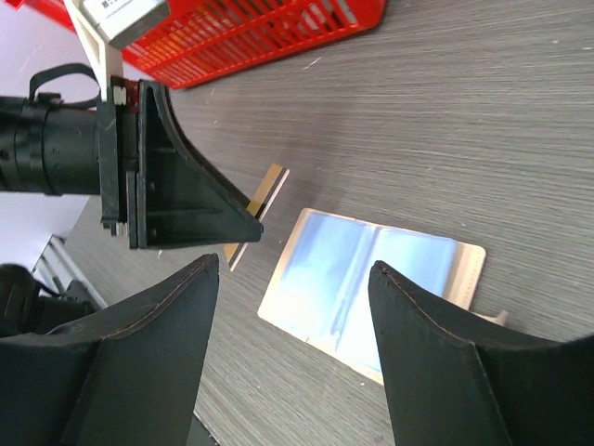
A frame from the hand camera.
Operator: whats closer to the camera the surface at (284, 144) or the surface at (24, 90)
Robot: The surface at (284, 144).
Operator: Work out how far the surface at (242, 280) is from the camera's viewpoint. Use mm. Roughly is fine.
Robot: About 347 millimetres.
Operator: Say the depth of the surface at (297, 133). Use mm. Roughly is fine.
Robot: About 378 millimetres.
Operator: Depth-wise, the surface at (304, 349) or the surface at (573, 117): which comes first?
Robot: The surface at (573, 117).
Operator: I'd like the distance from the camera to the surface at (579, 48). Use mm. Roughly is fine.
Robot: About 238 millimetres.
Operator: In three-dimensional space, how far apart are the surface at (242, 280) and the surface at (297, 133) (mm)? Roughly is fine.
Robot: About 160 millimetres.
